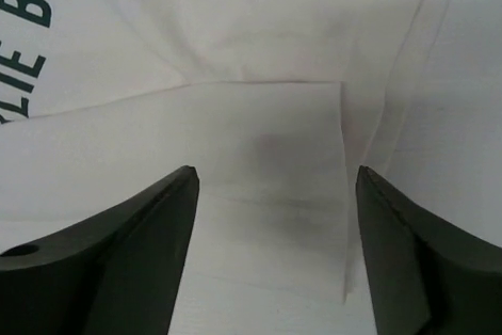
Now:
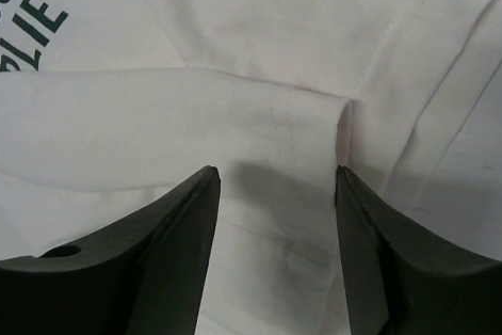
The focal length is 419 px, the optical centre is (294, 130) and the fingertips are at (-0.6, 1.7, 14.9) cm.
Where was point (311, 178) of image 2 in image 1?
[319, 151]
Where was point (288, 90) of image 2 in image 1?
[282, 85]
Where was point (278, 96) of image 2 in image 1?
[274, 92]
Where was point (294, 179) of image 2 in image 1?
[300, 154]
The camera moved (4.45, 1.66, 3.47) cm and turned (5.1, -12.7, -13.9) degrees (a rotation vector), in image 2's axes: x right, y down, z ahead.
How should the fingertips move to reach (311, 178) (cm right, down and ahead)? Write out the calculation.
Same point in image 1: (319, 151)
Lens distortion: small
Without the rotation = (319, 151) rotated by (-5.1, 12.7, 13.9) degrees = (404, 207)
Disparity in x = 404 - 311 = 93 px
Pixels from centre = 404 - 294 = 110 px
Depth = (focal length · move right - pixels from centre · move ahead) / disparity = (419 · 4.45 - 110 · 3.47) / 93 = (1864.55 - 381.7) / 93 = 1482.85 / 93 = 15.9 cm
Right of the camera = (x - centre x) · depth / focal length = (311 - 294) · 15.9 / 419 = 0.6 cm
Down from the camera = (y - centre y) · depth / focal length = (178 - 130) · 15.9 / 419 = 1.8 cm
From the fingertips = (right, down, depth) - fingertips = (0.6, 1.8, 15.9) - (-0.6, 1.7, 14.9) = (1.2, 0.1, 1.0) cm
Between the fingers? yes
